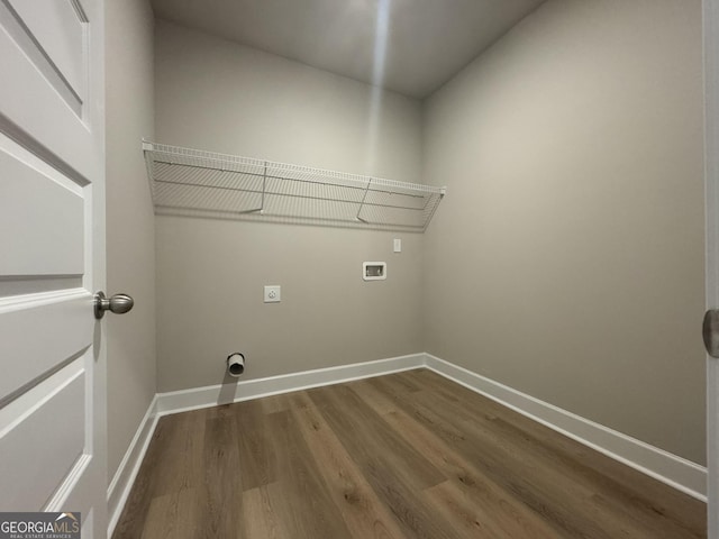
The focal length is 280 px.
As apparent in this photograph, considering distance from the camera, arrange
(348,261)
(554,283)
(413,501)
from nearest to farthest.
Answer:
(413,501), (554,283), (348,261)

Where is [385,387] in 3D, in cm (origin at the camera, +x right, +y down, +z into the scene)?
(20, 92, 214)

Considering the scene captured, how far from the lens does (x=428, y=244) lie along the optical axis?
2561 mm

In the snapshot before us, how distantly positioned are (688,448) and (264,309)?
90.2 inches

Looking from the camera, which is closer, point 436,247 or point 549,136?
point 549,136

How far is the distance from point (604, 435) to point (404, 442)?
39.8 inches

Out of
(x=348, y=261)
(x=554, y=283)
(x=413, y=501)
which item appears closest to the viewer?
(x=413, y=501)

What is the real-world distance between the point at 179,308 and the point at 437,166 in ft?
7.52

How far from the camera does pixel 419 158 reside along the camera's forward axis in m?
2.63

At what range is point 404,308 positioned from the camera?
2543mm

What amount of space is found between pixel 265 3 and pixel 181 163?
107 cm

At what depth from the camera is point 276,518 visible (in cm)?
104

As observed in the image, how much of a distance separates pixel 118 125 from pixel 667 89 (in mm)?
2326

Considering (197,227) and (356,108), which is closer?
(197,227)

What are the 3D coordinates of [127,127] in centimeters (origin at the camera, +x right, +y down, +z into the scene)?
(-102, -63, 122)

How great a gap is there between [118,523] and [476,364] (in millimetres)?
2083

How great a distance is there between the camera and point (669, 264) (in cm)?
121

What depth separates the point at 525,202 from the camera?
1760 millimetres

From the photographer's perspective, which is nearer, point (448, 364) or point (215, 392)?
point (215, 392)

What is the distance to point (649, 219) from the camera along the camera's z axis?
1.26m

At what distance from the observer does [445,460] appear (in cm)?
135

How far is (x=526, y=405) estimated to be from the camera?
5.75ft

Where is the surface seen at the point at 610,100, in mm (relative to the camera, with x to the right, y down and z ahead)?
(1254, -845, 1379)
